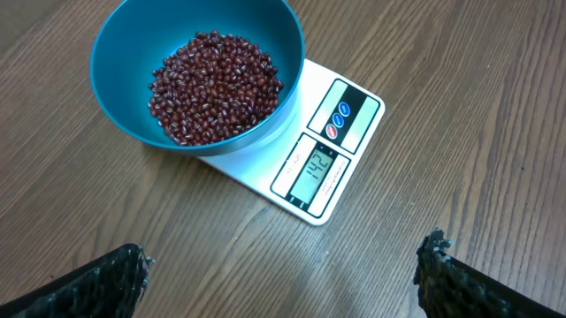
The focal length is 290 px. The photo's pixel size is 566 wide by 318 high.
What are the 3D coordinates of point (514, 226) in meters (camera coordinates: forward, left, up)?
(0.275, -0.223, -0.064)

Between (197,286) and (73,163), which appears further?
(73,163)

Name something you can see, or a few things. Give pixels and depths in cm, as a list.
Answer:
- bowl (125, 106): 23.9 cm
- scale (340, 146): 28.6 cm

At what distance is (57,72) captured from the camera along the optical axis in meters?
0.341

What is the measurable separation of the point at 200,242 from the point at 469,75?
0.348 meters

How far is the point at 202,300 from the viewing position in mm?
260

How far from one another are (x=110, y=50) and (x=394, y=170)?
28.4cm

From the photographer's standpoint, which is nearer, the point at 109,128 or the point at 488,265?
the point at 488,265

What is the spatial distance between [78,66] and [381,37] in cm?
36.9

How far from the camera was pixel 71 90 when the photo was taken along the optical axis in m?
0.333

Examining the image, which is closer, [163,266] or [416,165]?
[163,266]

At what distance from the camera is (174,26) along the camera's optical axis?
278 millimetres

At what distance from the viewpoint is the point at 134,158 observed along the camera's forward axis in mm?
305

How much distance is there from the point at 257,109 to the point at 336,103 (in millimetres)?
87

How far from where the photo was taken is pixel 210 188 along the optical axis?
29.3 centimetres

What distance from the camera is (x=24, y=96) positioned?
0.331m

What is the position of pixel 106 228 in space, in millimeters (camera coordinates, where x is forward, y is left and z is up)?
(282, 176, -68)

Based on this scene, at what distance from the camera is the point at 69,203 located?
29.1cm
